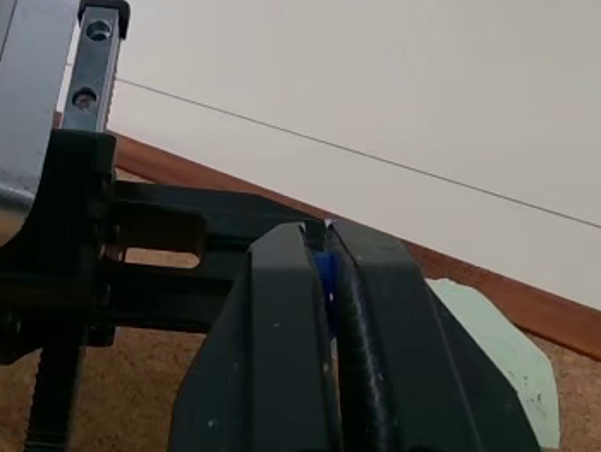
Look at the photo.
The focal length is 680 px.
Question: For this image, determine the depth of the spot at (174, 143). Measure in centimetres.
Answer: 32.0

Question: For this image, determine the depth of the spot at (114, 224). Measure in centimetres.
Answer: 15.0

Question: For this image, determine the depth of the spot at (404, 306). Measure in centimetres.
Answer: 7.5

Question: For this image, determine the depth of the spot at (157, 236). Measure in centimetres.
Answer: 15.6

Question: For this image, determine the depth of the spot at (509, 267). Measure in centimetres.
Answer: 25.8

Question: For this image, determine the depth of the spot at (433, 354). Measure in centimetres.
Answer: 7.0

